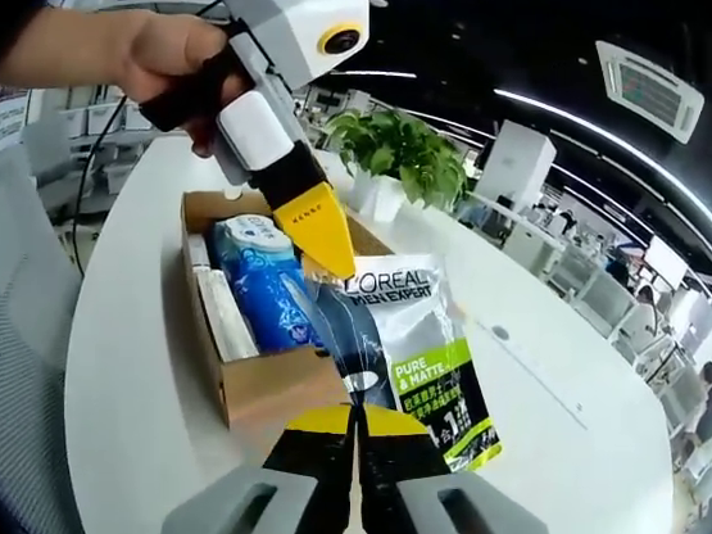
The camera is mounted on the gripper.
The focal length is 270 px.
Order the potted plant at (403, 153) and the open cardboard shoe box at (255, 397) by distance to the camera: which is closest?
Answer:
Of the potted plant at (403, 153) and the open cardboard shoe box at (255, 397), the camera is closer to the open cardboard shoe box.
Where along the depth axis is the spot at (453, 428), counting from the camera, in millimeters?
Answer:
Along the camera's viewing axis, the spot at (453, 428) is 126 millimeters out.
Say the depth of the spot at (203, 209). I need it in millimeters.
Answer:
In this image, the depth of the spot at (203, 209) is roughly 334 millimeters.
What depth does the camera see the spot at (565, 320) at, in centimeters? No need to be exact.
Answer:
In camera coordinates, the spot at (565, 320) has a depth of 61 centimeters.
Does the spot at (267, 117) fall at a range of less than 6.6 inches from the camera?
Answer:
yes
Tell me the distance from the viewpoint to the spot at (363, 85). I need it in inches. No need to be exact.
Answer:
Along the camera's viewing axis, the spot at (363, 85) is 223 inches out.
